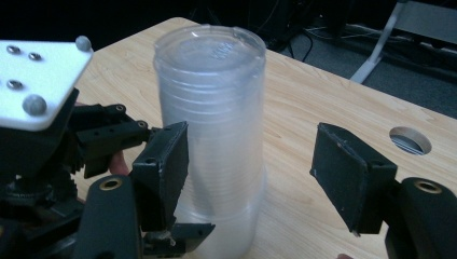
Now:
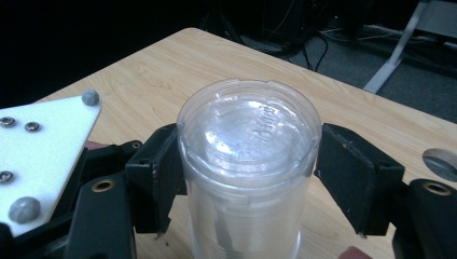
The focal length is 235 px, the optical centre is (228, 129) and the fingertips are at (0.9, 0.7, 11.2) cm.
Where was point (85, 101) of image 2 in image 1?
[79, 47]
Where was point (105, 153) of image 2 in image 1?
[90, 110]
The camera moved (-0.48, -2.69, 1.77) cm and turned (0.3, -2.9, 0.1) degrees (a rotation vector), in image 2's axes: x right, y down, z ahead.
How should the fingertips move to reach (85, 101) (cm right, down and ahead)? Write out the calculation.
Match in image 1: (79, 47)
Lens distortion: small
With the camera's turn undone = (79, 47) rotated by (-0.3, 2.9, -0.1) degrees = (95, 51)
Parallax in y = 51 − 101 = -50 px
Pixels from centre = 51 − 129 = -78 px
Depth = (focal length × move down − pixels from centre × move ahead) ÷ parallax = (235 × (-2.69) − (-78) × 1.77) ÷ (-50) = (-632.15 − (-138.06)) ÷ (-50) = -494.09 ÷ (-50) = 9.9 cm
Right of the camera = (x − centre x) × depth ÷ focal length = (85 − 228) × 9.9 ÷ 235 = -6.0 cm
Down from the camera = (y − centre y) × depth ÷ focal length = (101 − 129) × 9.9 ÷ 235 = -1.2 cm
From the fingertips = (right, down, depth) − fingertips = (-6.0, -1.2, 9.9) − (0.9, 0.7, 11.2) = (-6.9, -1.9, -1.3) cm
Between the fingers? no
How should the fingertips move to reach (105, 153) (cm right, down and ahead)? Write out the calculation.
Match in image 1: (90, 110)
Lens distortion: small
With the camera's turn undone = (90, 110) rotated by (-0.3, 2.9, -0.1) degrees = (106, 112)
Parallax in y = 112 − 153 = -41 px
Pixels from centre = 112 − 129 = -17 px
Depth = (focal length × move down − pixels from centre × move ahead) ÷ parallax = (235 × (-2.69) − (-17) × 1.77) ÷ (-41) = (-632.15 − (-30.09)) ÷ (-41) = -602.06 ÷ (-41) = 14.7 cm
Right of the camera = (x − centre x) × depth ÷ focal length = (105 − 228) × 14.7 ÷ 235 = -7.7 cm
Down from the camera = (y − centre y) × depth ÷ focal length = (153 − 129) × 14.7 ÷ 235 = 1.5 cm
From the fingertips = (right, down, depth) − fingertips = (-7.7, 1.5, 14.7) − (0.9, 0.7, 11.2) = (-8.6, 0.8, 3.5) cm
Between the fingers? no
